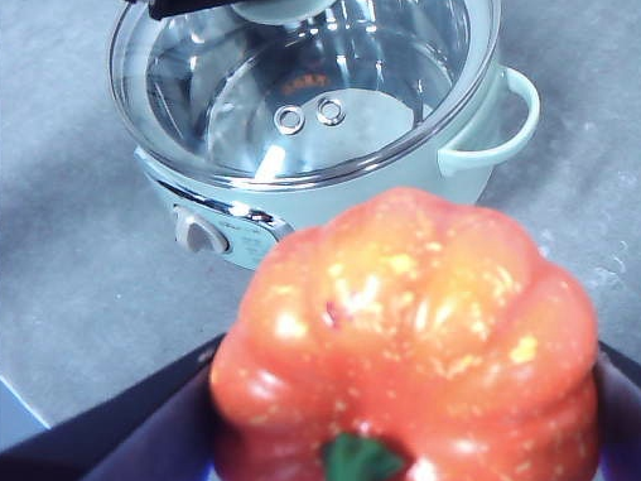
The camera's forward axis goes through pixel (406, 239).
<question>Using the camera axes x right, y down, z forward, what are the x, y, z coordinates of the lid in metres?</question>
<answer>[-0.134, -0.109, 0.453]</answer>
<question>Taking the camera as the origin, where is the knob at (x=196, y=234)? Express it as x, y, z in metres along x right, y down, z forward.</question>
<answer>[-0.126, -0.003, 0.342]</answer>
